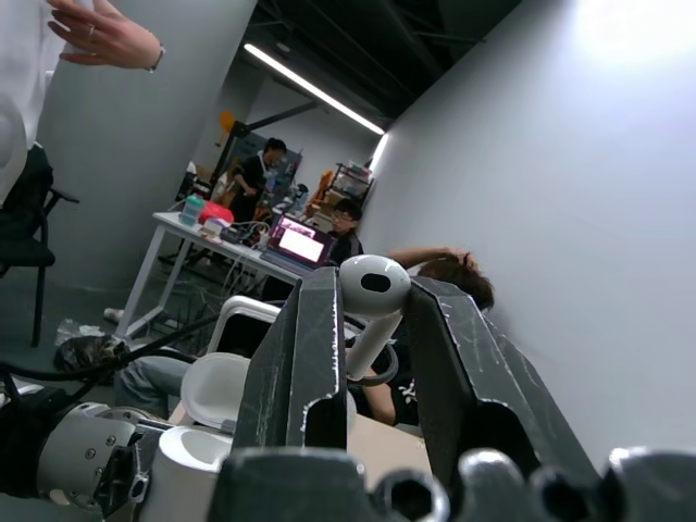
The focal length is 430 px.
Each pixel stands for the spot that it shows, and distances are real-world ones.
<question>How far off is pixel (241, 414) from pixel (56, 458)?</question>
<answer>244 millimeters</answer>
<question>Estimate the camera's range to pixel (56, 458).</question>
<answer>235 millimeters</answer>
<question>If I'm looking through this camera, how far away is pixel (661, 132)?</question>
<answer>1074 millimeters</answer>
<question>How far are pixel (488, 386) and pixel (499, 449) from each other?</question>
<answer>9 millimeters</answer>
